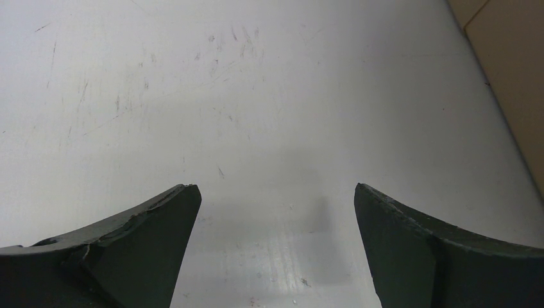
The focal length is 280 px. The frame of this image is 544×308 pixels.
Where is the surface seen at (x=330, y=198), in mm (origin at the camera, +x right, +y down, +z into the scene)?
(39, 30, 200)

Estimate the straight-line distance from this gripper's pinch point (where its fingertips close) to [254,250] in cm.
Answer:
5.9

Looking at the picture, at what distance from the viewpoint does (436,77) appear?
9.43 inches

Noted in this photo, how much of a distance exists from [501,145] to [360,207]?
0.166m

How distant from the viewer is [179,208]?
128 millimetres

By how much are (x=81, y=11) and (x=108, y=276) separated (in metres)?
0.270

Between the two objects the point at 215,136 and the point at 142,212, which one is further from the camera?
the point at 215,136

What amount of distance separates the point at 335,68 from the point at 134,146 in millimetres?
174

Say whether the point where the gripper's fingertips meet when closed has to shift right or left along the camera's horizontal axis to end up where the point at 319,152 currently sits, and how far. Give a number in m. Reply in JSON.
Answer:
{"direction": "right", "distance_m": 0.035}

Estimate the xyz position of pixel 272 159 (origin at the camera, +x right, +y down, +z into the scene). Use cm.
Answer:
(-0.3, 0.2, 20.8)

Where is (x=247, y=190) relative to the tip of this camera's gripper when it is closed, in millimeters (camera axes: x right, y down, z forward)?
(-19, 6, 50)

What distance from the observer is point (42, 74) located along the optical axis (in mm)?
224

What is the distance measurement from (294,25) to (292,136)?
0.109 metres

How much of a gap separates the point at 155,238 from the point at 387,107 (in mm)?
197

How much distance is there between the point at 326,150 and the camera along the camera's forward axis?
212 millimetres

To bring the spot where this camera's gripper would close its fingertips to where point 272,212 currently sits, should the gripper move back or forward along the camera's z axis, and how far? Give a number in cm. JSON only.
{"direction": "forward", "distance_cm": 4.6}

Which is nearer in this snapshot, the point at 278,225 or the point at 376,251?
the point at 376,251

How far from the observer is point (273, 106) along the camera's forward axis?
223 millimetres

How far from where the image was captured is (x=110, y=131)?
0.210m

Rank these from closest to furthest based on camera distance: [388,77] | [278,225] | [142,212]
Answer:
[142,212], [278,225], [388,77]

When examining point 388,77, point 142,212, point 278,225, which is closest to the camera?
point 142,212

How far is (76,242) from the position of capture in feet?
0.240

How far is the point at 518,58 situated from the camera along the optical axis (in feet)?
0.675

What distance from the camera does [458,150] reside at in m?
0.217

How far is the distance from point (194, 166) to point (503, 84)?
0.821 feet

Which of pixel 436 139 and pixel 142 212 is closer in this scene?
pixel 142 212

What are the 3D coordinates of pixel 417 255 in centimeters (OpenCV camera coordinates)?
(4.1, 2.9, 8.1)
